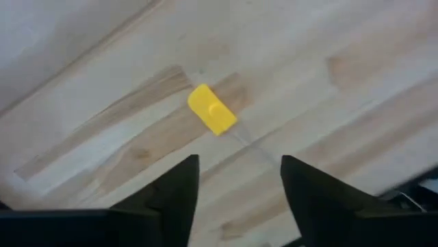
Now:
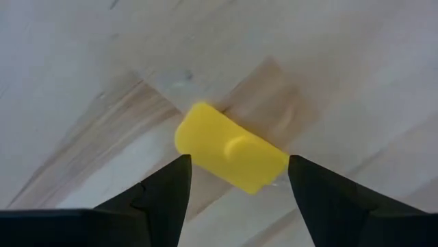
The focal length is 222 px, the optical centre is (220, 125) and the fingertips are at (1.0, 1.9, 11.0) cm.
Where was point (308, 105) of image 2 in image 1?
[250, 95]
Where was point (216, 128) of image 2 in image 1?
[207, 97]
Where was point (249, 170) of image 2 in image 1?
[218, 122]
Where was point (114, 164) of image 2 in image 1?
[155, 106]
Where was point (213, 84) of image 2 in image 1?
[210, 77]
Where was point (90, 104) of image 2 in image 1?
[156, 74]
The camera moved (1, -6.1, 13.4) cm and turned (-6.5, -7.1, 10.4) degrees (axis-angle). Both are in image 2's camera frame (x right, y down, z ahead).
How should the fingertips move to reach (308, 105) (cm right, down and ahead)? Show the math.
Match in image 1: (250, 95)
Lens distortion: small
Without the rotation = (250, 95) rotated by (6.5, 7.1, -10.4) degrees = (271, 60)
Shift in y = 60 − 105 = -45 px
Pixels from centre = 60 − 125 = -65 px
Depth = (focal length × move down − pixels from centre × move ahead) ÷ shift = (222 × (-6.1) − (-65) × 13.4) ÷ (-45) = (-1354.2 − (-871)) ÷ (-45) = -483.2 ÷ (-45) = 10.7 cm
Right of the camera = (x − centre x) × depth ÷ focal length = (308 − 220) × 10.7 ÷ 222 = 4.2 cm
Down from the camera = (y − centre y) × depth ÷ focal length = (105 − 125) × 10.7 ÷ 222 = -1.0 cm
From the fingertips = (right, down, depth) − fingertips = (4.2, -1.0, 10.7) − (1.0, 1.9, 11.0) = (3.2, -2.9, -0.3) cm
Between the fingers? no
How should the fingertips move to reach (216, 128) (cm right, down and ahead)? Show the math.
Match in image 1: (207, 97)
Lens distortion: small
Without the rotation = (207, 97) rotated by (6.5, 7.1, -10.4) degrees = (227, 71)
Shift in y = 71 − 128 = -57 px
Pixels from centre = 71 − 125 = -54 px
Depth = (focal length × move down − pixels from centre × move ahead) ÷ shift = (222 × (-6.1) − (-54) × 13.4) ÷ (-57) = (-1354.2 − (-723.6)) ÷ (-57) = -630.6 ÷ (-57) = 11.1 cm
Right of the camera = (x − centre x) × depth ÷ focal length = (216 − 220) × 11.1 ÷ 222 = -0.2 cm
Down from the camera = (y − centre y) × depth ÷ focal length = (128 − 125) × 11.1 ÷ 222 = 0.1 cm
From the fingertips = (right, down, depth) − fingertips = (-0.2, 0.1, 11.1) − (1.0, 1.9, 11.0) = (-1.2, -1.8, 0.1) cm
Between the fingers? maybe
